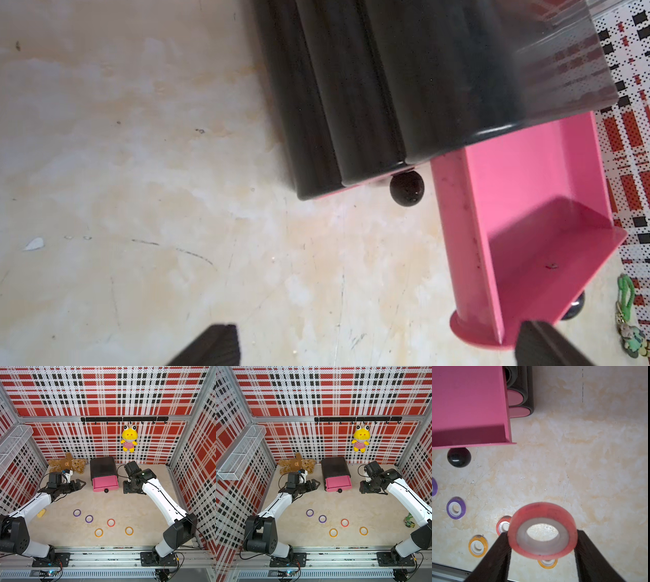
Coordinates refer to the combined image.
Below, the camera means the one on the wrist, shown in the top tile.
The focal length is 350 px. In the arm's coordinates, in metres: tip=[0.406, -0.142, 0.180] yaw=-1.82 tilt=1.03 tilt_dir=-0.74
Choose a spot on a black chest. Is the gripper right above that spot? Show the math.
Black chest: pixel (386, 26)
Spot straight below the gripper: (211, 316)
Offset right in the image ≈ 0.019 m
Offset up in the image ≈ 0.120 m
Image right, in the arm's axes = (cos(yaw), sin(yaw)) = (cos(-1.82), sin(-1.82)) = (-0.247, -0.969)
Image up, in the arm's axes = (-sin(yaw), cos(yaw)) = (0.969, -0.247)
Move = offset right × image right + offset up × image up = 0.019 × (-0.247, -0.969) + 0.120 × (0.969, -0.247) = (0.112, -0.048) m
Target = tip + move = (0.406, -0.142) + (0.112, -0.048) = (0.518, -0.190) m
Length of the move = √(0.112² + (-0.048)²) = 0.122 m
Lined up (within 0.02 m)? 0.122 ≥ 0.02, so no
